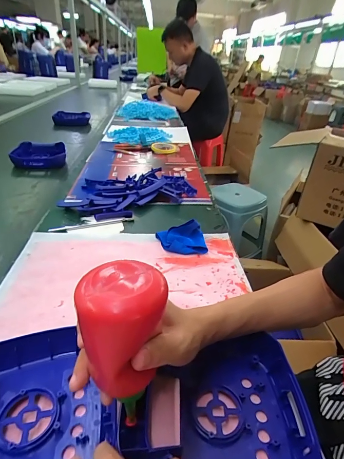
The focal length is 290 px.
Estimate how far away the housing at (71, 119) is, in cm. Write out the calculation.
Edges: (51, 117), (90, 117)
Physical size ~ 19.7 cm
Size in the image = 90 - 51 = 39 px
Distance = focal length * physical size / size in the image = 290 * 19.7 / 39 = 146.5 cm
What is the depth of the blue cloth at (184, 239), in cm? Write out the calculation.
Edges: (163, 249), (203, 234)
Physical size ~ 8.5 cm
Size in the image = sqrt((203 - 163)**2 + (249 - 234)**2) = 43 px
Distance = focal length * physical size / size in the image = 290 * 8.5 / 43 = 57.3 cm
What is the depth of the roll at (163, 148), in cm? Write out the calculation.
Edges: (150, 148), (178, 148)
Physical size ~ 11.3 cm
Size in the image = 178 - 150 = 28 px
Distance = focal length * physical size / size in the image = 290 * 11.3 / 28 = 117.0 cm
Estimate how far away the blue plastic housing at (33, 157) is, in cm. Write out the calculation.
Edges: (8, 155), (66, 155)
Physical size ~ 19.2 cm
Size in the image = 66 - 8 = 58 px
Distance = focal length * physical size / size in the image = 290 * 19.2 / 58 = 96.0 cm
